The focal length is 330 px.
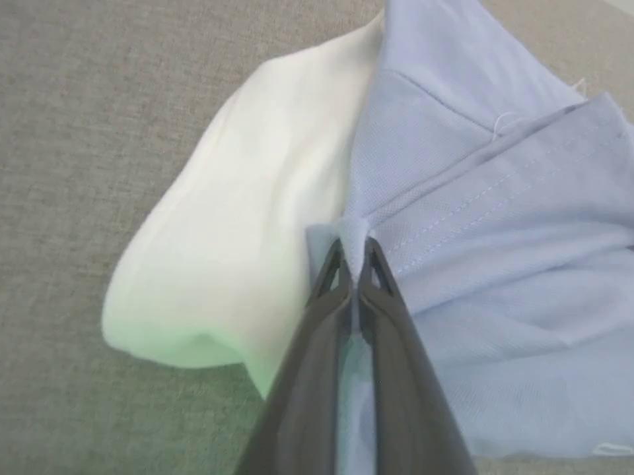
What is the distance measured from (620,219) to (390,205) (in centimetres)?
10.0

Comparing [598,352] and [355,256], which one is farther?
[598,352]

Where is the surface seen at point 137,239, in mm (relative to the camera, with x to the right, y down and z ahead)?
(-60, 1, 112)

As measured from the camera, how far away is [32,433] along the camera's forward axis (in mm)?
96

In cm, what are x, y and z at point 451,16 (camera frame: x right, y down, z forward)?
(6.0, -9.9, 13.4)

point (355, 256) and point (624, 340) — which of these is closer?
point (355, 256)

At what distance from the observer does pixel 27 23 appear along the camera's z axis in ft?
0.424

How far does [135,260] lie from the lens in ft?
0.362

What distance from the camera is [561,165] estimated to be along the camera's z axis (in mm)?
119

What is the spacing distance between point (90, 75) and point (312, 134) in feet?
0.292

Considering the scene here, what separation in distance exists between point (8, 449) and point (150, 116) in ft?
0.377

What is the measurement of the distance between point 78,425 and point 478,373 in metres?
0.129

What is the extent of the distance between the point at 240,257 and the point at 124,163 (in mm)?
55

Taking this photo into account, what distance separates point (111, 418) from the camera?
0.100m

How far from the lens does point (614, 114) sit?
118 millimetres

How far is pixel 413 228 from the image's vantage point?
0.376 ft

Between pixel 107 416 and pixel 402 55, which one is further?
pixel 402 55

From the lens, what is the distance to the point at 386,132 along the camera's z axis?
0.405 ft

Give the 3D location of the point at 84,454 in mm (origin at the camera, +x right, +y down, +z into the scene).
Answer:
(-67, 63, 97)

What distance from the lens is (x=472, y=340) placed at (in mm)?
109

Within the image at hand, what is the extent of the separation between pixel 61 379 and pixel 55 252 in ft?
0.129
